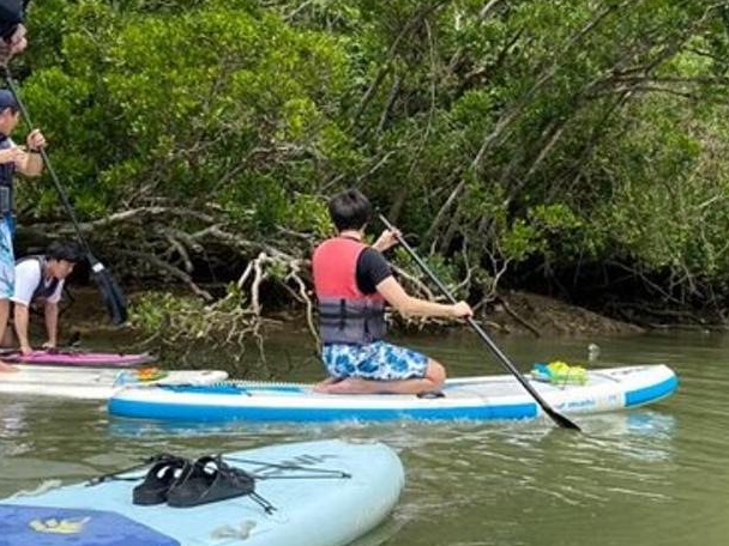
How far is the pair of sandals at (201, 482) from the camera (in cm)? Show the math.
Edge pixels: (133, 487), (255, 486)
True size ≈ 30.2 cm
Apparent size = √((255 − 133)² + (487 − 486)²) = 122 px
Focal length ≈ 1130 px
Distance from the camera = focal length × true size ÷ apparent size = 1130 × 30.2 ÷ 122 = 279.7 cm
